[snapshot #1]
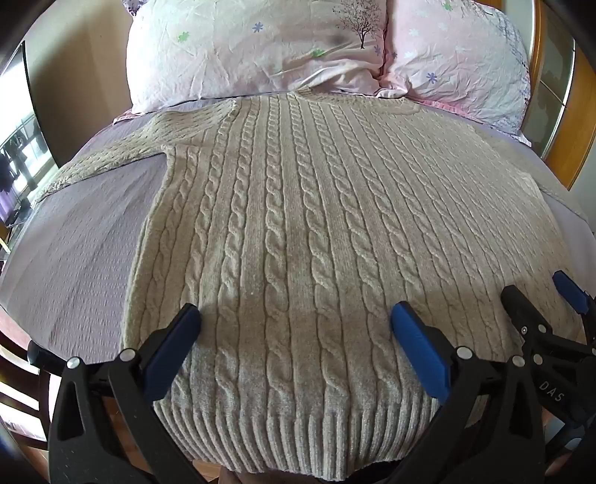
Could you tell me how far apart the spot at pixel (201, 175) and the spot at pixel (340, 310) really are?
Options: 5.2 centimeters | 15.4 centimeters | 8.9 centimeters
15.4 centimeters
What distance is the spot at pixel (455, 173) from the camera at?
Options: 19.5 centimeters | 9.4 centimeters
19.5 centimeters
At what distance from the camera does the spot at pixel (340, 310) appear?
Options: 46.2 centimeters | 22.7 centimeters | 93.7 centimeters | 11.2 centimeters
11.2 centimeters
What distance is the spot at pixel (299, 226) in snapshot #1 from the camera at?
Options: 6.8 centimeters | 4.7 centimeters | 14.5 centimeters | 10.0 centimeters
14.5 centimeters
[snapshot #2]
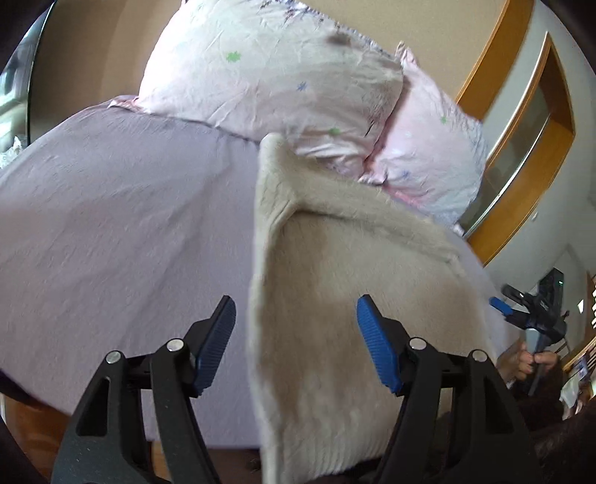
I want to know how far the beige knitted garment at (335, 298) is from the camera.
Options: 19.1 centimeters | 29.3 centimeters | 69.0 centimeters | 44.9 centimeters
19.1 centimeters
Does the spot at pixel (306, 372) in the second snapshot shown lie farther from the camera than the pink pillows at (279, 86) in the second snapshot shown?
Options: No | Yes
No
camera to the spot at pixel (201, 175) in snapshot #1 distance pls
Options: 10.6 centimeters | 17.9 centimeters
17.9 centimeters
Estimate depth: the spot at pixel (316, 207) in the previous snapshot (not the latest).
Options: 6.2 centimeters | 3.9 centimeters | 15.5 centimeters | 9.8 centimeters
15.5 centimeters
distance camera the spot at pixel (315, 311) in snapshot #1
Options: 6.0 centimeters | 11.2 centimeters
11.2 centimeters
